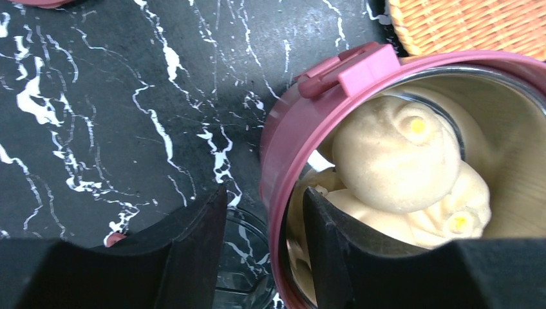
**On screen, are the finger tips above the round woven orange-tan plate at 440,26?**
No.

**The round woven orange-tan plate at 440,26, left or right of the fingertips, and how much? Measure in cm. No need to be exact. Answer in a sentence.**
For the fingers to line up with the round woven orange-tan plate at 440,26, the hand should shift 15 centimeters to the right.

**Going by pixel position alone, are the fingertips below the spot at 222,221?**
No.

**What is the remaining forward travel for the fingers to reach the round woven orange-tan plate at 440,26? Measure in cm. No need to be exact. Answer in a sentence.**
The fingertips would come level with the round woven orange-tan plate at 440,26 after a forward move of 15 centimeters.

